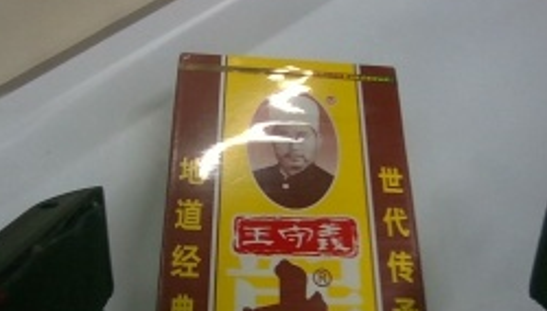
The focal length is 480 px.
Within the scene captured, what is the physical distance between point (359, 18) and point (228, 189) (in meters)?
0.10

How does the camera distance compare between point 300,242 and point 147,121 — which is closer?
point 300,242

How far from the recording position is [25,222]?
0.08 meters

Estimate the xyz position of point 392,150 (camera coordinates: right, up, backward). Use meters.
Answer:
(0.030, 0.001, -0.119)

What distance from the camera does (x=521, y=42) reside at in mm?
177

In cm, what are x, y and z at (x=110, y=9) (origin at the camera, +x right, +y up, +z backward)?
(-4.8, 4.3, -14.5)

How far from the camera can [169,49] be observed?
0.16m

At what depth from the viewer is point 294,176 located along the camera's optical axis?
4.42 inches

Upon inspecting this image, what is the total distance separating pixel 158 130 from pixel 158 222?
0.096 feet

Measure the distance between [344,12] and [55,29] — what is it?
0.10 m

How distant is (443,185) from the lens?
0.14m

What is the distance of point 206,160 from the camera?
0.366ft

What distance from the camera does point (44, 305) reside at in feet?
0.23

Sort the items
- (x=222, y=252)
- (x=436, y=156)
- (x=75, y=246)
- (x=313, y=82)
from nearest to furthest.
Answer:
(x=75, y=246), (x=222, y=252), (x=313, y=82), (x=436, y=156)

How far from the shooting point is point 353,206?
0.361 feet

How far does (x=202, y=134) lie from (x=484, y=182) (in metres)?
0.09

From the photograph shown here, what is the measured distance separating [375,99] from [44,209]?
8.3 centimetres

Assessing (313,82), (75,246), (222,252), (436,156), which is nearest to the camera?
(75,246)

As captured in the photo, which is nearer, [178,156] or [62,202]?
[62,202]

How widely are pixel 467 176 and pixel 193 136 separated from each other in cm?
8.6

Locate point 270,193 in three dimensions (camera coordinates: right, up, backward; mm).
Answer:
(-1, -9, -109)

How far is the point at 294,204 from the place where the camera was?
0.11 metres
